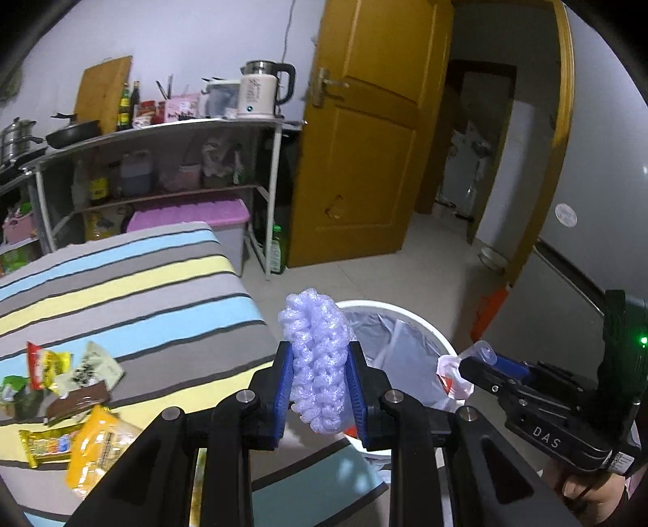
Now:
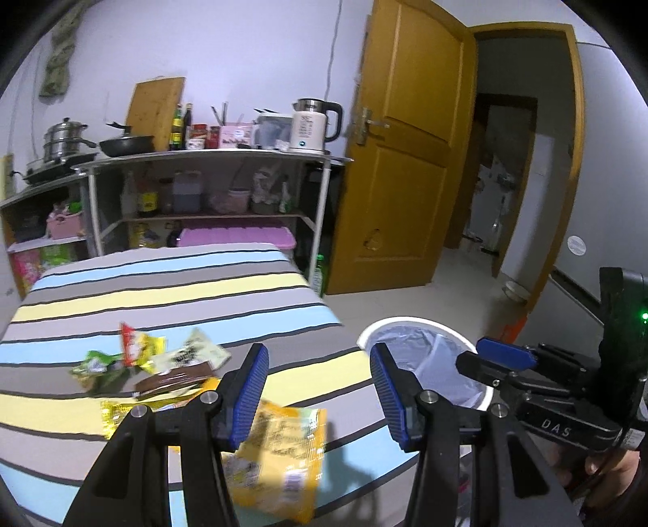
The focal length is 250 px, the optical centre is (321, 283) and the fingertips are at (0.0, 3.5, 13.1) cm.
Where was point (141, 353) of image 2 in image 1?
[45, 375]
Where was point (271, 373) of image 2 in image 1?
[166, 394]
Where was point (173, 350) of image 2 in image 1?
[73, 368]
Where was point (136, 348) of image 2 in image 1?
[40, 369]
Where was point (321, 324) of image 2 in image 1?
[234, 323]
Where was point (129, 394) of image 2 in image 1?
[41, 420]
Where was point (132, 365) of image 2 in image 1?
[41, 387]
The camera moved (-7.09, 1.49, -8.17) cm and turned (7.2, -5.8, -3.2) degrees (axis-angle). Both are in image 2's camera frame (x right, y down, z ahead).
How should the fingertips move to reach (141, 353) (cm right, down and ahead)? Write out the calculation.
Match in image 1: (45, 375)
Lens distortion: too large to triangulate
Depth ~ 20.8 cm
Right of the camera ~ -19.2 cm
Down from the camera ~ 7.5 cm
Offset = (right, down, depth) - fingertips = (-19.2, 7.5, 20.8) - (0.0, 3.5, 13.1) = (-19.2, 4.0, 7.7) cm
Between the fingers? no
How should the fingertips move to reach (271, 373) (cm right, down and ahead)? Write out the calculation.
Match in image 1: (166, 394)
Lens distortion: too large to triangulate
Depth ~ 25.3 cm
Right of the camera ~ -5.4 cm
Down from the camera ~ 9.7 cm
Offset = (right, down, depth) - fingertips = (-5.4, 9.7, 25.3) - (0.0, 3.5, 13.1) = (-5.4, 6.2, 12.2) cm
Between the fingers? no
